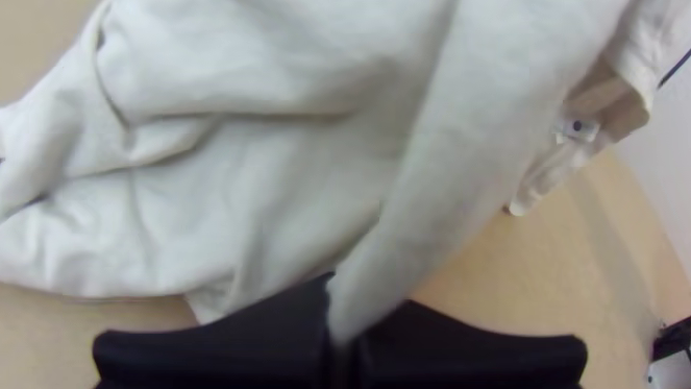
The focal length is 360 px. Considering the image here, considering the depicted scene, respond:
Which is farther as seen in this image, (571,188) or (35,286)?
(571,188)

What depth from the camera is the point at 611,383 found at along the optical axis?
21.5 cm

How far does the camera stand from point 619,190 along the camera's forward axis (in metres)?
0.392

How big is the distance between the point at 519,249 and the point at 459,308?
0.273 feet

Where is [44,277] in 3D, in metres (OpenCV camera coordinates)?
(-0.126, 0.036, 0.109)

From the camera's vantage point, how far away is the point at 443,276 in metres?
0.210

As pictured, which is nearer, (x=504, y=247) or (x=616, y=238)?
(x=504, y=247)

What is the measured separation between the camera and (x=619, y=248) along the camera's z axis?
31.9 cm

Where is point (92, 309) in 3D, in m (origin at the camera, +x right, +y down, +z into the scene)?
(-0.110, 0.051, 0.122)

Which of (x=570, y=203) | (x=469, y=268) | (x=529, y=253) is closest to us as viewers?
(x=469, y=268)

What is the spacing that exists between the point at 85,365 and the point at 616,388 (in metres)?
0.381

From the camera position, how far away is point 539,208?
0.939 feet

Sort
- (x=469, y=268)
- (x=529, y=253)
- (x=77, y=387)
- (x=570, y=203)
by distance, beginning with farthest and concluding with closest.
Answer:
(x=570, y=203) > (x=529, y=253) > (x=469, y=268) > (x=77, y=387)

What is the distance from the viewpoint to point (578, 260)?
27.5cm

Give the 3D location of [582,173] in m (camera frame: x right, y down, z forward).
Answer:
(0.280, -0.023, 0.358)

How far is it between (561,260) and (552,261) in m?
0.014

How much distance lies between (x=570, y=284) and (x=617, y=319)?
0.086m

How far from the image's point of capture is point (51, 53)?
0.599ft

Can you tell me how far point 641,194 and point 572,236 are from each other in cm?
30.0

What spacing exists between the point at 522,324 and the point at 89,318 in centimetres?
25.3

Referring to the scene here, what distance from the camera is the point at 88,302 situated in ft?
0.401

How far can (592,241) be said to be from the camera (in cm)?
29.9
